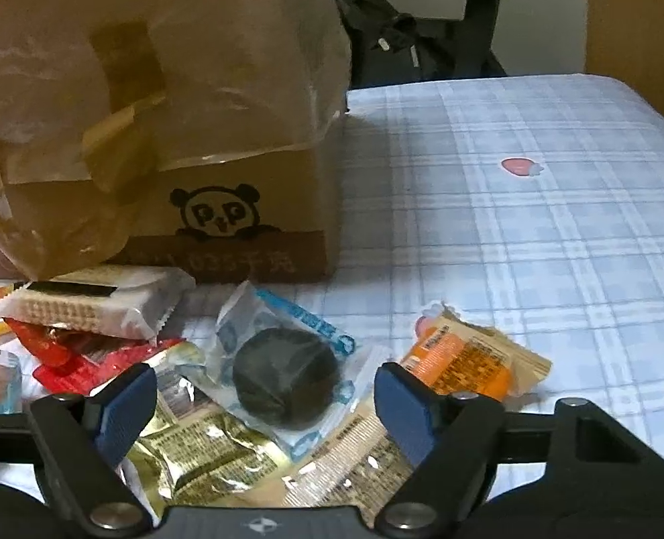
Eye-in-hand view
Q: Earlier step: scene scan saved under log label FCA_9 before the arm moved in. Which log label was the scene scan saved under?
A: FCA_9
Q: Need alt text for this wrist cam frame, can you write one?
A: A robot gripper reaches over assorted wrapped snacks on a blue and white checked tablecloth.
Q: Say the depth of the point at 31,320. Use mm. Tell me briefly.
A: Roughly 243mm.
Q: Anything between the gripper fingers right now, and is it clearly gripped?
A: A clear packet with a dark round item; grip unclear
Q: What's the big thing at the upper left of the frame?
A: It's a brown cardboard box or paper package with a panda face printed on it.
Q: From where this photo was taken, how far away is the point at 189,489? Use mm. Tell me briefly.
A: 180mm or so.
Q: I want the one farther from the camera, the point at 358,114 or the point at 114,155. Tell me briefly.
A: I think the point at 358,114.
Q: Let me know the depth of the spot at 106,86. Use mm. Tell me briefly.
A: About 194mm.
